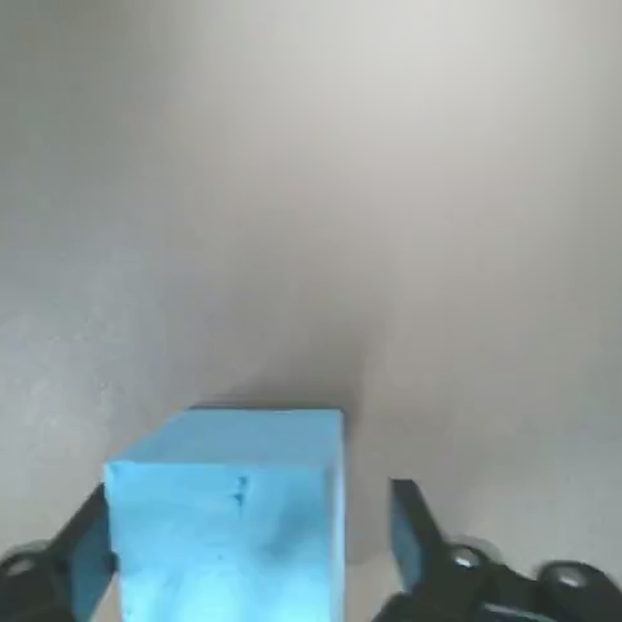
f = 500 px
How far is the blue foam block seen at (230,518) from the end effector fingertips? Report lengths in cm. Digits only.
3.1
